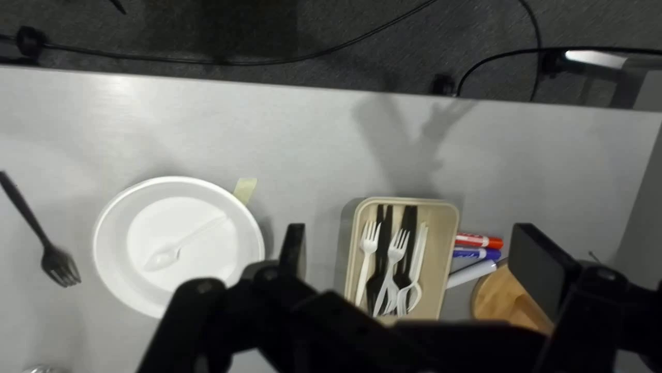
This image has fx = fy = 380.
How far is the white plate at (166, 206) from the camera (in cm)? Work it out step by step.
Actual span ≈ 21.9 cm
Edge pixels: (98, 272), (246, 208)
Span in pixels = sqrt((246 - 98)^2 + (272 - 208)^2) = 161 px
Distance from the camera = focal length * actual span / span in pixels = 380 * 21.9 / 161 = 51.7 cm
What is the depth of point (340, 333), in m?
0.084
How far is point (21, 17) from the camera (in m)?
1.056
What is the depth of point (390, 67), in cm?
125.8
